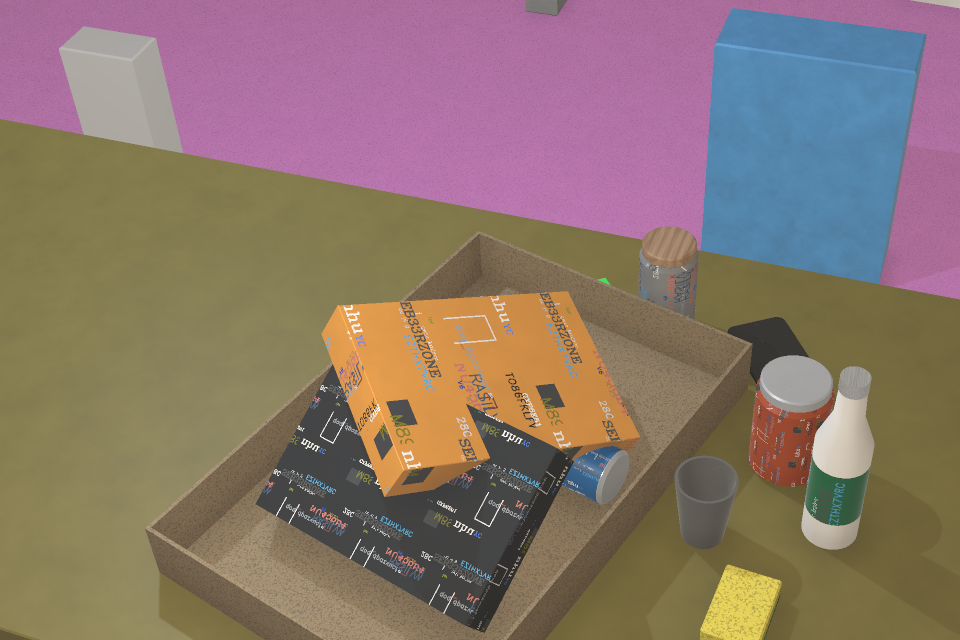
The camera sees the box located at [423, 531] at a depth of 145 centimeters.
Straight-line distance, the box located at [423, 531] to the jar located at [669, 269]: 46 centimeters.
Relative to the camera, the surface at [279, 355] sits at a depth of 178 centimeters.
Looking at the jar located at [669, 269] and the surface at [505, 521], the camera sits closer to the surface at [505, 521].
